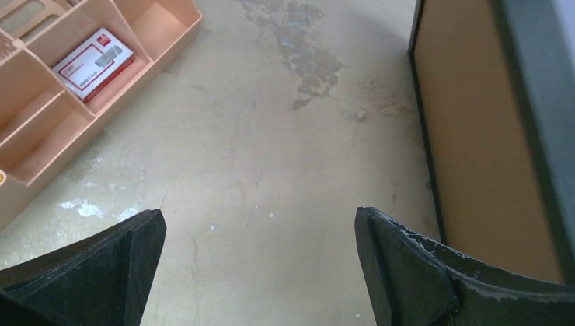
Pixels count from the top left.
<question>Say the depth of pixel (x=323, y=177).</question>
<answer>434 mm</answer>
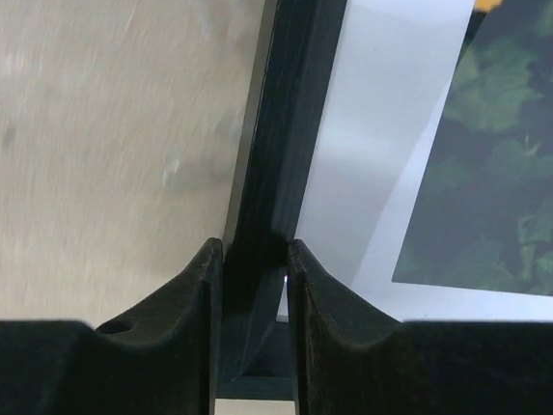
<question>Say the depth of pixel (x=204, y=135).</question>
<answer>146 mm</answer>
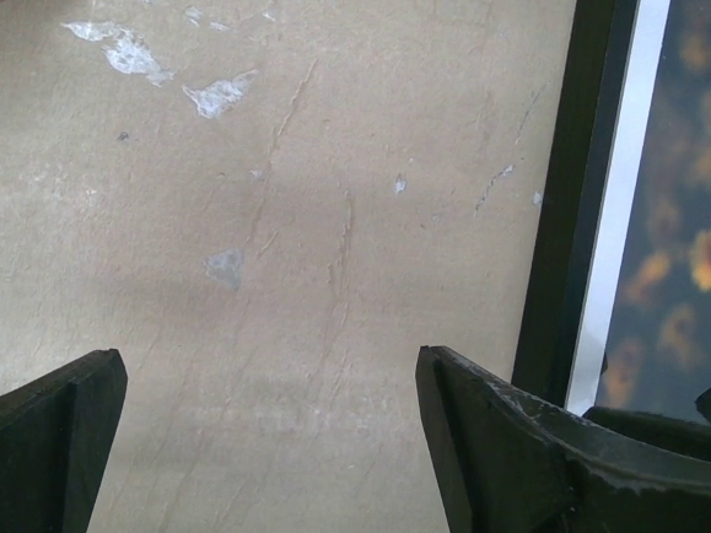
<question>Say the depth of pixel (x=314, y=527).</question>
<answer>243 mm</answer>
